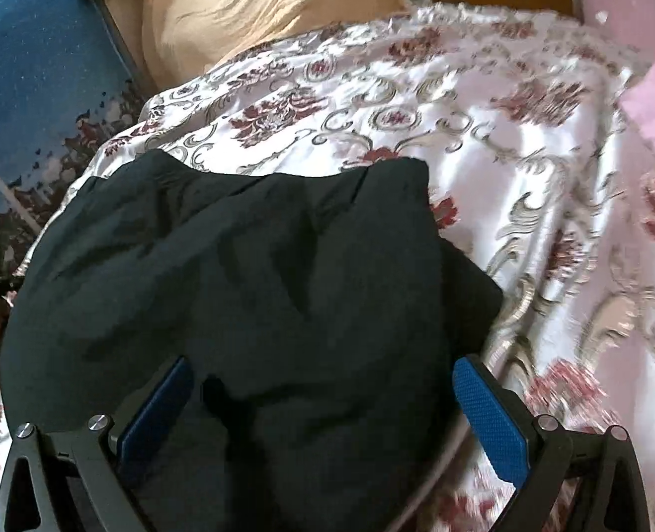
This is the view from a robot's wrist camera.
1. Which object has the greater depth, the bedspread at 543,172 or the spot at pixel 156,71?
The spot at pixel 156,71
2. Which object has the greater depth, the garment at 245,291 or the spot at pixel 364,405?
The garment at 245,291
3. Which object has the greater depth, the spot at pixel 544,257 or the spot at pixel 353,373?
The spot at pixel 544,257
